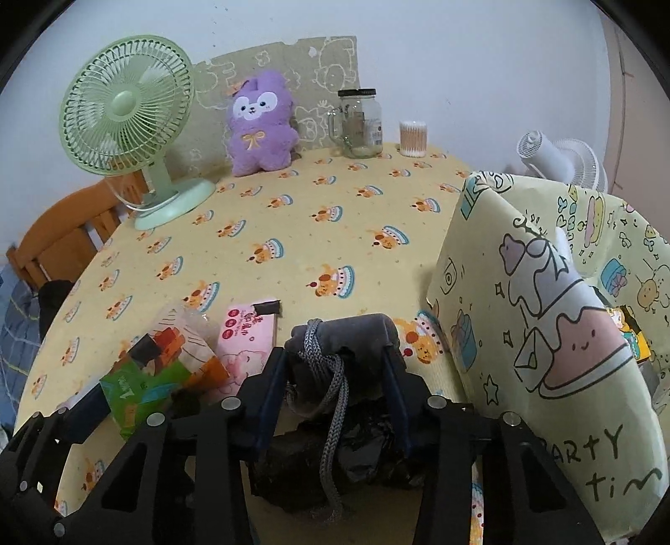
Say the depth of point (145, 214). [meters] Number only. 0.347
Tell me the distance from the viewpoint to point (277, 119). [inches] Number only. 15.5
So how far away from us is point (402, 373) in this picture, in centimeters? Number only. 9.2
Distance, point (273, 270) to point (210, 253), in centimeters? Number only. 8.8
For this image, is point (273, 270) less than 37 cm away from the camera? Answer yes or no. Yes.
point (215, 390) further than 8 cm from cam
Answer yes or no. Yes.
